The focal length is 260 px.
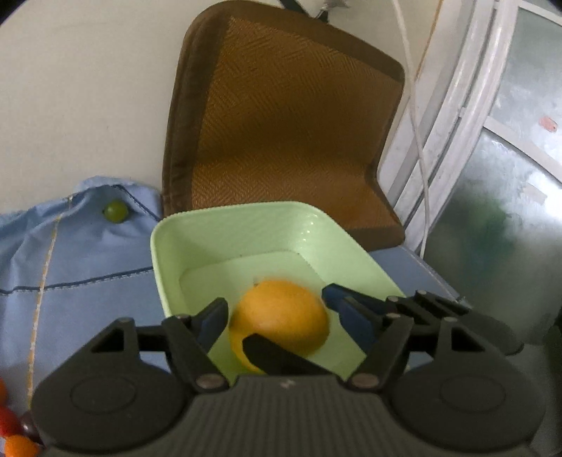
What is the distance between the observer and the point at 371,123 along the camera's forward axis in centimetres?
39.0

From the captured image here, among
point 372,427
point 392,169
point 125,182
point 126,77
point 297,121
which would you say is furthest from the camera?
point 392,169

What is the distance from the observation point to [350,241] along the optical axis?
0.801 feet

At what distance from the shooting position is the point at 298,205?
27.0 centimetres

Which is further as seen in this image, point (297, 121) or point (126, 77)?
point (297, 121)

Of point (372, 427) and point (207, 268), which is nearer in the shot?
point (372, 427)

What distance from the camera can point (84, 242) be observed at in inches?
8.96

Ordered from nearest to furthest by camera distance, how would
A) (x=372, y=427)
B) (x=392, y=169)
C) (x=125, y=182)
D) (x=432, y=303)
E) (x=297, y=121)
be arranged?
(x=372, y=427) < (x=432, y=303) < (x=125, y=182) < (x=297, y=121) < (x=392, y=169)

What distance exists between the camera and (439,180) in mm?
408

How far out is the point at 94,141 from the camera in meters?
0.223

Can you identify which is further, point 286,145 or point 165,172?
point 286,145

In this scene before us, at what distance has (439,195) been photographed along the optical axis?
41.2cm

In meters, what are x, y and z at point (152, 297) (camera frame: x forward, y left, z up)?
(0.205, 0.118, -0.049)

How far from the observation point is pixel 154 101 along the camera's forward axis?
23.4 cm

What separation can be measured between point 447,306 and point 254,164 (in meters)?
0.283

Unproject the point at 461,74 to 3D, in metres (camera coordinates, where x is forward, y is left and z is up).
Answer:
(0.337, -0.330, 0.317)

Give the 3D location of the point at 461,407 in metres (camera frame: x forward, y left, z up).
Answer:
(0.042, -0.041, -0.039)

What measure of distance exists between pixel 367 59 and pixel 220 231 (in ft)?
1.026

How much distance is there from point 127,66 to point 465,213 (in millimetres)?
547

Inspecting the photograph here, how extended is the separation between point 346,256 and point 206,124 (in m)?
0.209

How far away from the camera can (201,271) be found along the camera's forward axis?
234 mm

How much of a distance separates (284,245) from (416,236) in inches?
12.33

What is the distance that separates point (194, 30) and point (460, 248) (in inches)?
20.63
